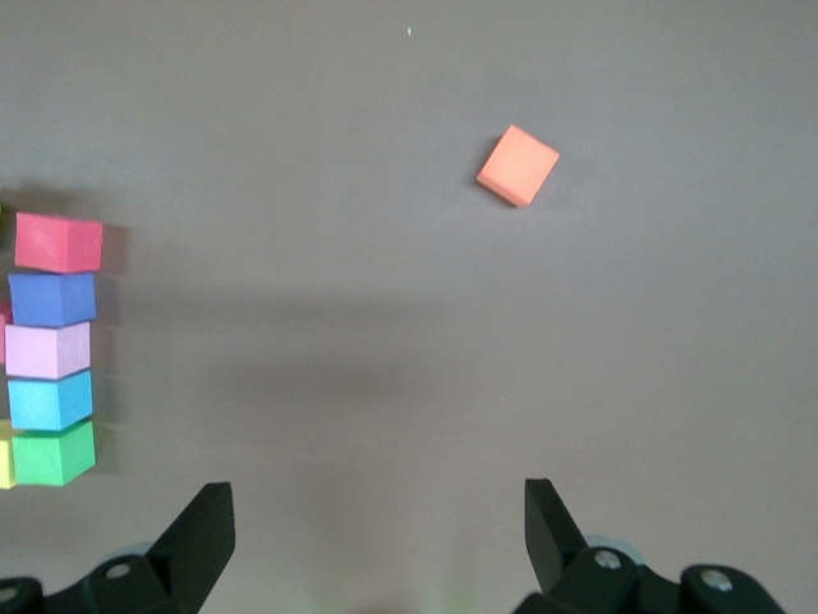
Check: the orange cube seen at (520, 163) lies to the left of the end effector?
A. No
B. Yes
A

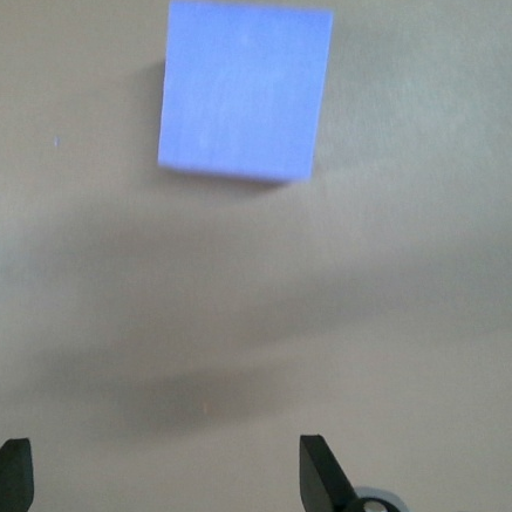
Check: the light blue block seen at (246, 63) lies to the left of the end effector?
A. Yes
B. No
B

